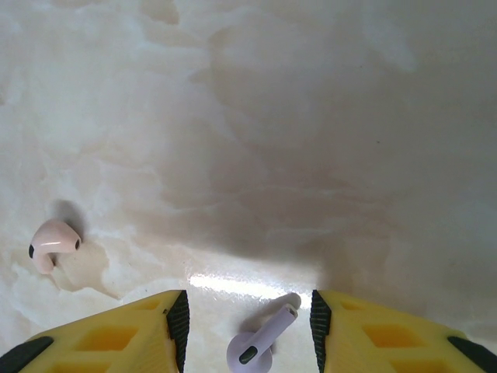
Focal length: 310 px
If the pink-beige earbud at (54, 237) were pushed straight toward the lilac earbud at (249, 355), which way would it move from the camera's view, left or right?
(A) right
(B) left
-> A
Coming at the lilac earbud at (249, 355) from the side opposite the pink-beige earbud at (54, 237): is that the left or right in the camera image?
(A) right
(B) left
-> A
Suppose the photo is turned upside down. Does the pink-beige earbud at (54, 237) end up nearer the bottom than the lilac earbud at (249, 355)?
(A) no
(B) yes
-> B
